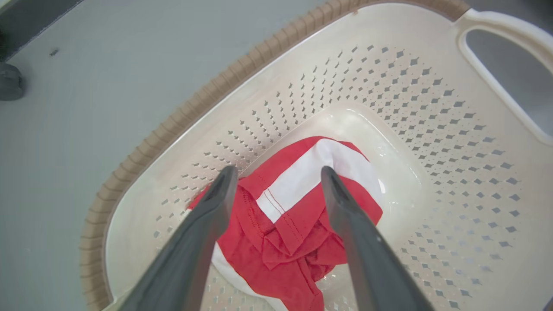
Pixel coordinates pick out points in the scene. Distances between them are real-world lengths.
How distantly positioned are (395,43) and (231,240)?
0.25 meters

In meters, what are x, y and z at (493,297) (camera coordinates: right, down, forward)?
(0.153, 0.093, 0.138)

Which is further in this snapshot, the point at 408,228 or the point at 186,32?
the point at 186,32

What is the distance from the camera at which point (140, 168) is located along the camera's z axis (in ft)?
0.45

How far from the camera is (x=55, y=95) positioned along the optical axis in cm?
31.2

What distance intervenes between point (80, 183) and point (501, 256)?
48.8 centimetres

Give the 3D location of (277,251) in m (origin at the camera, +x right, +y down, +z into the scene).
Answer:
(0.000, 0.094, 0.230)

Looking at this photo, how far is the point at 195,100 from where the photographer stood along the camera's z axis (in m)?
0.13

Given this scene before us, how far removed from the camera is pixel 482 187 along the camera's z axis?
182 mm

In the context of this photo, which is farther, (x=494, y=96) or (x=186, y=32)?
(x=186, y=32)

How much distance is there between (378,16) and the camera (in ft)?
0.51

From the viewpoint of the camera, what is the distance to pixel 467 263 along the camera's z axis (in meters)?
0.17

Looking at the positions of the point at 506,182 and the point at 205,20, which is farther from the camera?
the point at 205,20

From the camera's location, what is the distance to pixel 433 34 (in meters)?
0.15

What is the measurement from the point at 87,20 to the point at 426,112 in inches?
19.77

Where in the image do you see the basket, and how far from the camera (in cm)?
(432, 130), 20.7 cm

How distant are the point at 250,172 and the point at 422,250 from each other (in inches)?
8.07

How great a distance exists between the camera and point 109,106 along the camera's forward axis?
0.31 m
